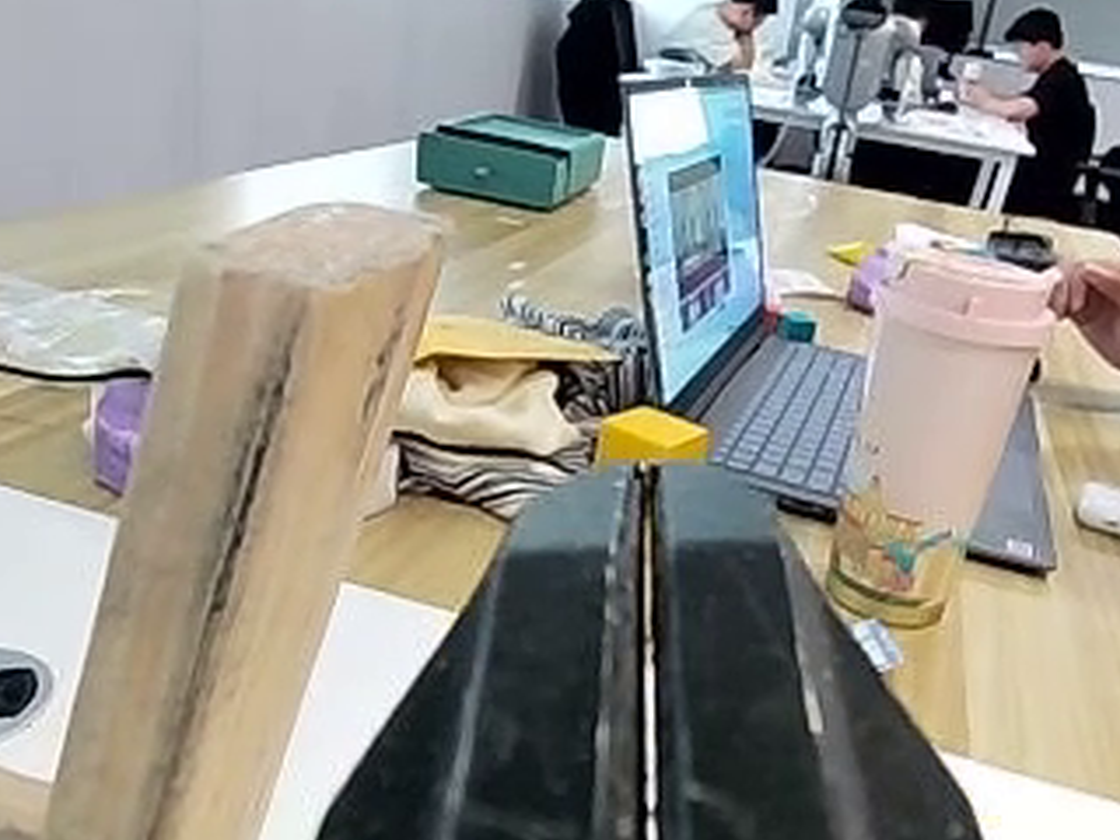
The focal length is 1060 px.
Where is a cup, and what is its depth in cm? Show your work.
Position in the image: (964, 327)
Edges: (909, 624), (972, 262)
Size in the image = sqrt((972 - 909)^2 + (624 - 262)^2) = 367 px
True size: about 17.8 cm
Distance = focal length * true size / size in the image = 1060 * 17.8 / 367 = 51.4 cm
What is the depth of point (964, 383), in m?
0.50
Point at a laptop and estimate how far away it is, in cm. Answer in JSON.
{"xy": [775, 404], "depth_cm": 76.4}
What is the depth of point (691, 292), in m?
0.75
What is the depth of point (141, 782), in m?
0.12
